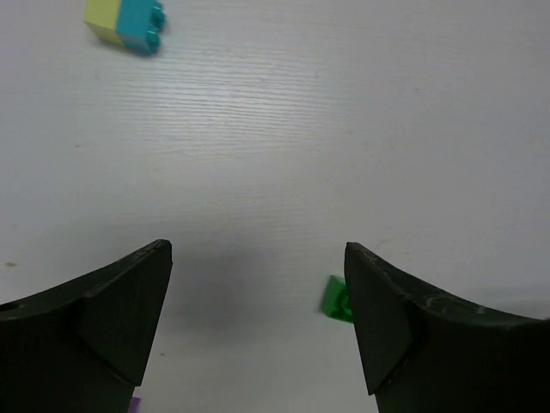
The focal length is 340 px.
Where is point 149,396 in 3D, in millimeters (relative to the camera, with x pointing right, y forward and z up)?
(-101, 284, -158)

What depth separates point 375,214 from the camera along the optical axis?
0.30 m

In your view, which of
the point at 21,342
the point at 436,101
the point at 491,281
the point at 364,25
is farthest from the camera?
the point at 491,281

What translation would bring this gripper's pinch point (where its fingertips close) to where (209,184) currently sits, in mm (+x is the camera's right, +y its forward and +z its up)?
(-42, 119, 37)

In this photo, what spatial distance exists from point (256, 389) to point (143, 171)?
212 millimetres

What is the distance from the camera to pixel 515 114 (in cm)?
31.0

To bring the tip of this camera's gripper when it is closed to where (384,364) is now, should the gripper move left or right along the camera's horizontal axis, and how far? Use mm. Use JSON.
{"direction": "right", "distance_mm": 39}

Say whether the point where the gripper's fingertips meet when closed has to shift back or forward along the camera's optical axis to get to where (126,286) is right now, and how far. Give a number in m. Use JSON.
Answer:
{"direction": "back", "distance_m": 0.045}

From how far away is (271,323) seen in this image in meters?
0.29

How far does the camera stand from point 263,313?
292mm

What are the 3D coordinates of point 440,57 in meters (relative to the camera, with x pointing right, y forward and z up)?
(0.149, 0.289, 0.132)

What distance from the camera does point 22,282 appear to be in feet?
0.83

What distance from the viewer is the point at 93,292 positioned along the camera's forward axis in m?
0.09

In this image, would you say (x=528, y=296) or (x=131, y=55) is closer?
(x=131, y=55)

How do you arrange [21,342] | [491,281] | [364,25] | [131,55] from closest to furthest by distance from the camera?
[21,342] < [131,55] < [364,25] < [491,281]

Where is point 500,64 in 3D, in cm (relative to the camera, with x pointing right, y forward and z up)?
(20.9, 30.1, 13.1)

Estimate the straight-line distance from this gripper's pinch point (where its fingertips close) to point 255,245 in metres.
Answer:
0.13

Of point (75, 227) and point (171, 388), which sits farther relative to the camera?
point (171, 388)

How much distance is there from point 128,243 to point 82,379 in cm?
19.4

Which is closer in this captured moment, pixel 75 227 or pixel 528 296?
pixel 75 227

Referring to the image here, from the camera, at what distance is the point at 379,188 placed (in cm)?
29.5

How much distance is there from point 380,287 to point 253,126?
196 millimetres

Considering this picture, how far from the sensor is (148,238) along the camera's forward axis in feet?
0.87

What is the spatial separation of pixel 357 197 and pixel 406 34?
0.14 meters

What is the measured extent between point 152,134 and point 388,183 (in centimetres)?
20.0

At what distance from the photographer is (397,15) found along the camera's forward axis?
0.28 meters

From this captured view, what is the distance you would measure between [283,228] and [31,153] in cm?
19.8
